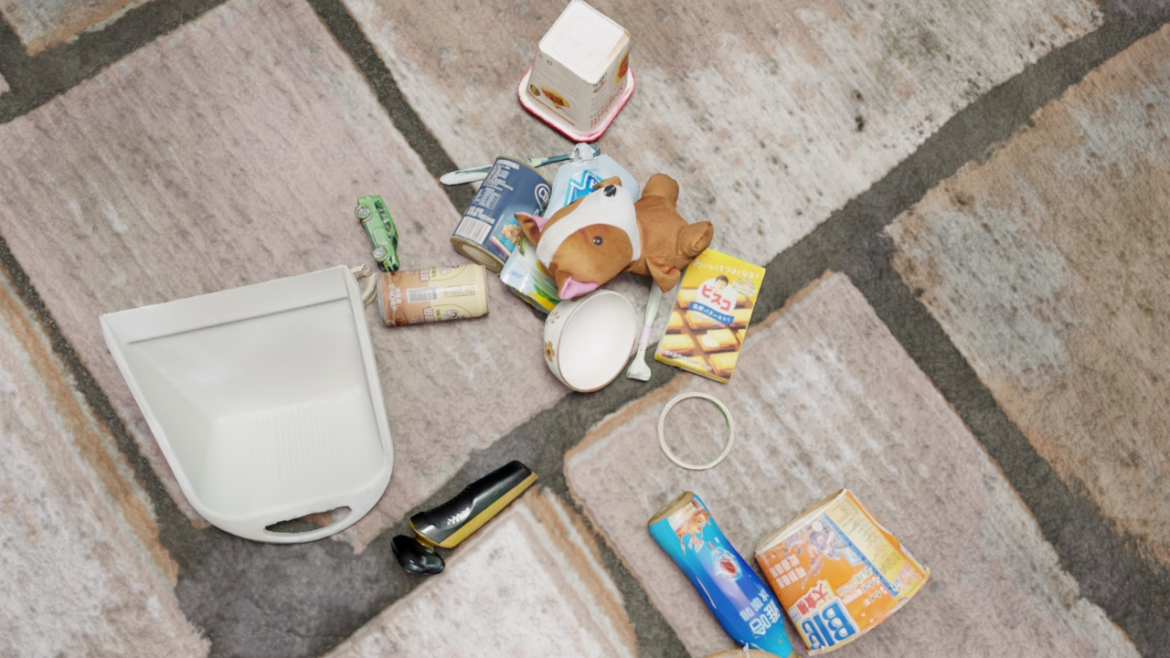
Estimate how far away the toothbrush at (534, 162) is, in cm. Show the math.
Edges: (440, 181), (599, 147)
Real size parallel to the image plane ≈ 18.8 cm
Size in the image = √((599 − 440)² + (181 − 147)²) = 163 px
Focal length ≈ 840 px
Distance from the camera = focal length × real size / size in the image = 840 × 18.8 / 163 = 96.9 cm
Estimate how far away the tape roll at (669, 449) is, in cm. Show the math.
Edges: (695, 391), (695, 471)
Real size parallel to the image plane ≈ 8.9 cm
Size in the image = 471 − 391 = 80 px
Distance from the camera = focal length × real size / size in the image = 840 × 8.9 / 80 = 93.5 cm
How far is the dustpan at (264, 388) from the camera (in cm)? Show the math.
Edges: (227, 289), (279, 544)
Real size parallel to the image plane ≈ 25.0 cm
Size in the image = √((279 − 227)² + (544 − 289)²) = 260 px
Distance from the camera = focal length × real size / size in the image = 840 × 25.0 / 260 = 80.8 cm
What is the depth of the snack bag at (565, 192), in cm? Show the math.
Edges: (615, 160), (514, 292)
Real size parallel to the image plane ≈ 18.5 cm
Size in the image = √((615 − 514)² + (292 − 160)²) = 166 px
Distance from the camera = focal length × real size / size in the image = 840 × 18.5 / 166 = 93.6 cm
